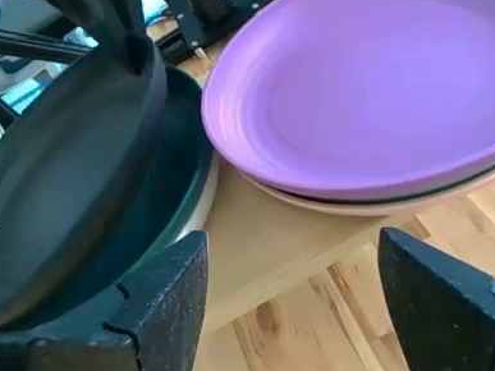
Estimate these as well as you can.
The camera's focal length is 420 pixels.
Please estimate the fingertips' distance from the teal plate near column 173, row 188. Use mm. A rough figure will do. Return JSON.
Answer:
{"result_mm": 144}
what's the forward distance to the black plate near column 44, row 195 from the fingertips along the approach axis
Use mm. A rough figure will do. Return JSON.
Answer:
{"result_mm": 160}
